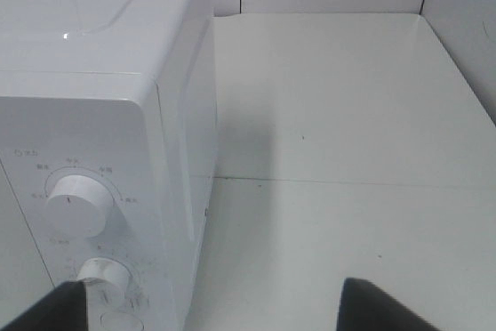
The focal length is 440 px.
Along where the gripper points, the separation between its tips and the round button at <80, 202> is 5.5 in.
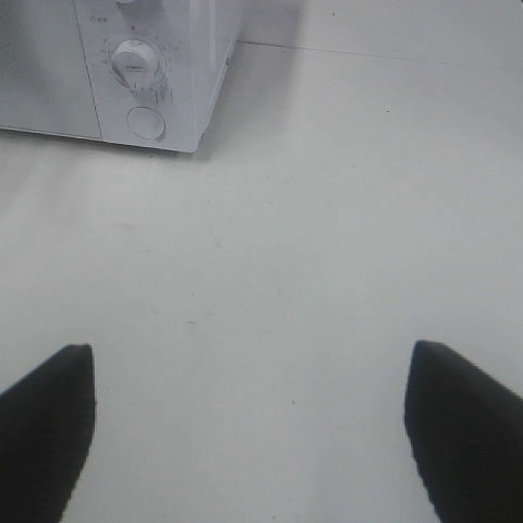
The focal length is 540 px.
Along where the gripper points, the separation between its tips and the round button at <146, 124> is 16.1 in.
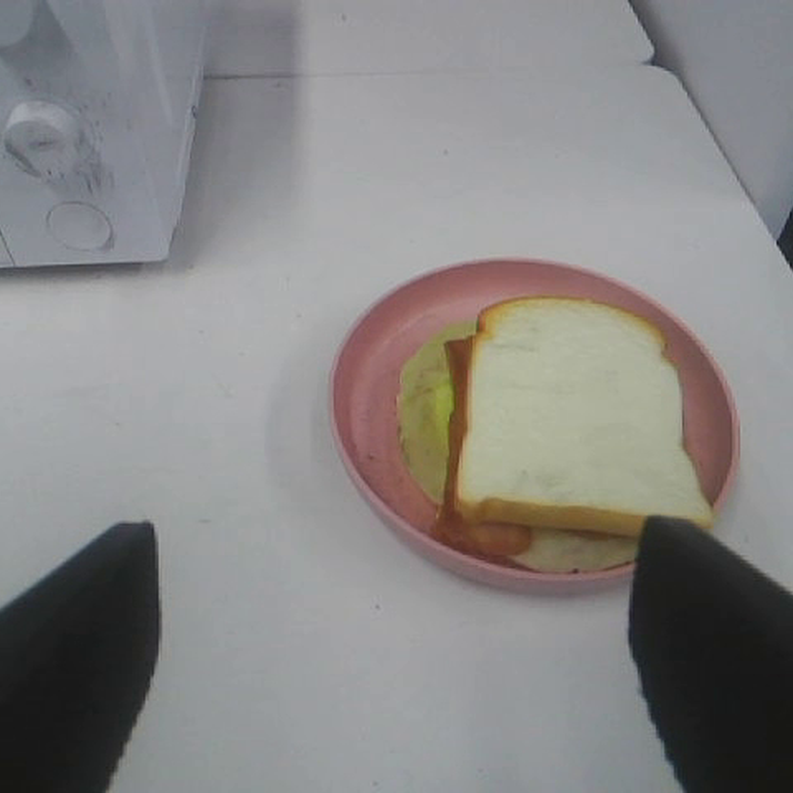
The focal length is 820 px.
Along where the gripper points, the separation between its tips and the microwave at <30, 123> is 13.3 in.
